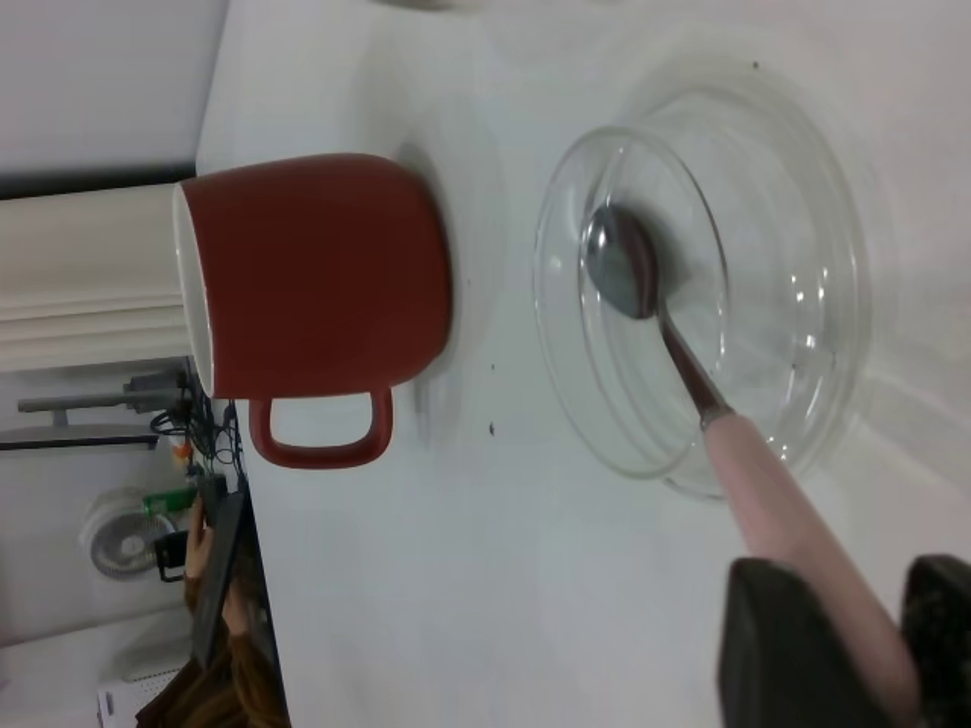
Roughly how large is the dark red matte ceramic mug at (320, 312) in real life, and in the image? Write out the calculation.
Physical span ~ 12.4 cm
Endpoints: (298, 158), (342, 465)
Span in the image = sqrt((342 - 298)**2 + (465 - 158)**2) = 310 px
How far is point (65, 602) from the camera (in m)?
2.872
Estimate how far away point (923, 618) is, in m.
0.121
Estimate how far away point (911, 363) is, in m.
0.156
